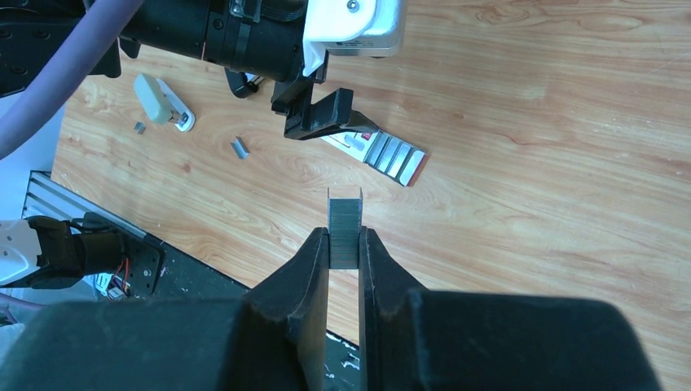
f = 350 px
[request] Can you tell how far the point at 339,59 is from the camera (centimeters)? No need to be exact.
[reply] The point at 339,59 sits about 40 cm away.
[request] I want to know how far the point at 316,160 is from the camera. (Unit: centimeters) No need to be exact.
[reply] The camera is 41 cm from the point at 316,160.
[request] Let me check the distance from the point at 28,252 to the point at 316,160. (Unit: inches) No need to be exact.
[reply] About 14 in.
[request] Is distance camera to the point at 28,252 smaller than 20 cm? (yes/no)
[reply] no
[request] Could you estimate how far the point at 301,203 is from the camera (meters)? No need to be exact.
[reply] About 0.41 m.
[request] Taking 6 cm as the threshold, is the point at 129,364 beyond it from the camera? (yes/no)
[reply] no
